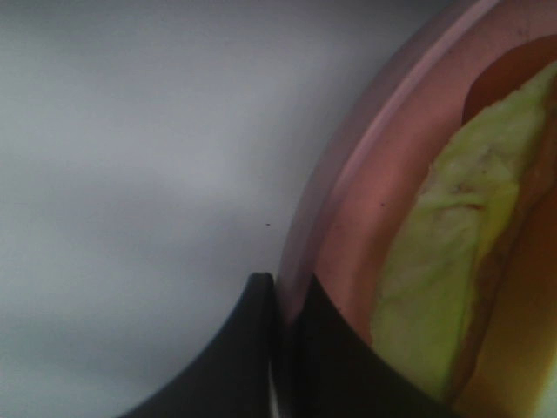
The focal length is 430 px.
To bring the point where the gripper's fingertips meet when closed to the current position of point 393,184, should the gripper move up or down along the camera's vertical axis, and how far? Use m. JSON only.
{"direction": "up", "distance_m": 0.033}

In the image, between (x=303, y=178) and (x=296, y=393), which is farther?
(x=303, y=178)

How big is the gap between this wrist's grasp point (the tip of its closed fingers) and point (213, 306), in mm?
116

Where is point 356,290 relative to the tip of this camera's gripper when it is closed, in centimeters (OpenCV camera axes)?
(2.2, -0.3, 0.5)

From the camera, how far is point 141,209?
20.4cm

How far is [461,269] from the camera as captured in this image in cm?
12.2

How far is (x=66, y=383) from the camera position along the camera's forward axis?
0.212 m

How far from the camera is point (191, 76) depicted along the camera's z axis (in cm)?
19.8

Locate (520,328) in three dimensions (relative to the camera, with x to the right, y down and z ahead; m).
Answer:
(0.064, 0.036, 0.117)

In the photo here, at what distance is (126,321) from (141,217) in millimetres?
54

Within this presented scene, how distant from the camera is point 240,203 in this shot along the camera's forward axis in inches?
8.60

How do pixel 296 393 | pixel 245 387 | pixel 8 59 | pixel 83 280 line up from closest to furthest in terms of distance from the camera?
pixel 245 387 < pixel 296 393 < pixel 8 59 < pixel 83 280

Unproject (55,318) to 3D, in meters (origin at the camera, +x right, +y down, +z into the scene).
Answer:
(-0.103, 0.059, 0.203)

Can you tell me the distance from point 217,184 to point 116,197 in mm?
46

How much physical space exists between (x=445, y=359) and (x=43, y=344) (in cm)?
17.7

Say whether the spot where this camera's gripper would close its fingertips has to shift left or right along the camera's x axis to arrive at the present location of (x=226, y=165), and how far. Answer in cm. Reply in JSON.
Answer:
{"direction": "left", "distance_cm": 2.5}

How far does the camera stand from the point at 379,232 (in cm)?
12.3

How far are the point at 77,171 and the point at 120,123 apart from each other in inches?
1.11

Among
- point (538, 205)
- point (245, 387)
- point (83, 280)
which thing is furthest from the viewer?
point (83, 280)

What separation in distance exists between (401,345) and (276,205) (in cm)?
11.3

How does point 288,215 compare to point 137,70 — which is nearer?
point 137,70

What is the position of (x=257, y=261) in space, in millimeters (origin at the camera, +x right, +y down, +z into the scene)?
(-11, 37, 229)

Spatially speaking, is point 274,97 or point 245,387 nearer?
point 245,387

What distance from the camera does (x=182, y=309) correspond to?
22.2cm

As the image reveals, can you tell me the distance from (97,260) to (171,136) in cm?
6.7

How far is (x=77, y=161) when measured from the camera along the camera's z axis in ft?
0.627

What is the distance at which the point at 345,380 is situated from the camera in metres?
0.069
